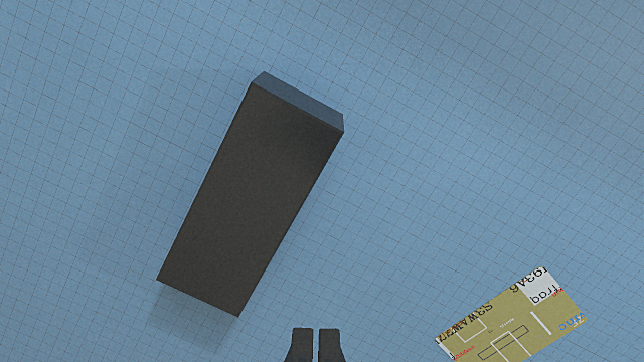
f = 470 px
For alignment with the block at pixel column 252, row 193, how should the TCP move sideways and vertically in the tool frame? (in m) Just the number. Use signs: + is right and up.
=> -0.034, 0.018
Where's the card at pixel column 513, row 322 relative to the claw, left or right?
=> right
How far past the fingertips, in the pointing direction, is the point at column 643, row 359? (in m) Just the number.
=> 0.133
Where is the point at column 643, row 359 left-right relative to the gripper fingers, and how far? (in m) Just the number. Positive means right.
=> 0.219
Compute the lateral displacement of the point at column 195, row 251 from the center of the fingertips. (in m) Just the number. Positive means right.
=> -0.065
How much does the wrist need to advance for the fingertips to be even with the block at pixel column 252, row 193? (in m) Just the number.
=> 0.092
